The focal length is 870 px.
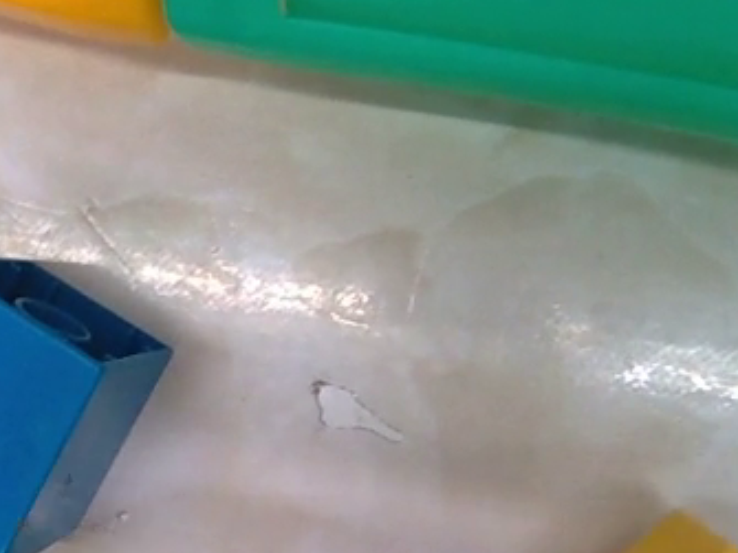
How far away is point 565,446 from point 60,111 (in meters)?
0.102

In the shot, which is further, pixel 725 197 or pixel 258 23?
pixel 725 197

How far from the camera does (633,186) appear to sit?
5.52 inches

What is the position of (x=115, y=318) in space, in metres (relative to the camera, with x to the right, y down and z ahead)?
(-0.043, 0.007, 0.145)

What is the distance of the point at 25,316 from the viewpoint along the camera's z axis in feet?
0.383

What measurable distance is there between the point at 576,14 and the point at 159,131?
0.073m

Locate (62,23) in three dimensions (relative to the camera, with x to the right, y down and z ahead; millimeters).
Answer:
(-42, -35, 118)

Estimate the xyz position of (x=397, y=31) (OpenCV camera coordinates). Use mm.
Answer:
(3, -29, 107)

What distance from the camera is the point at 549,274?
0.141m

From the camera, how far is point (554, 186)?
0.141 meters

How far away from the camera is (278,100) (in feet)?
0.476

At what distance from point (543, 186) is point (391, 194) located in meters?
0.024

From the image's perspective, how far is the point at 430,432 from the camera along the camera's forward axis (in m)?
0.142

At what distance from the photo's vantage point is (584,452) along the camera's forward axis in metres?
0.140

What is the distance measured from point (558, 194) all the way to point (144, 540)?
3.57 inches

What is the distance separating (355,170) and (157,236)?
3.5 cm

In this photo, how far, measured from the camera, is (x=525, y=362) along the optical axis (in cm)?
14.1

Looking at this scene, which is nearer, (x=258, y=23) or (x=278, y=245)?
(x=258, y=23)

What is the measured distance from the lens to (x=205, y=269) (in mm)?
146

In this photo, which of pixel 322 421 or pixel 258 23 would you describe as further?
pixel 322 421

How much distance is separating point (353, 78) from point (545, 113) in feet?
0.100
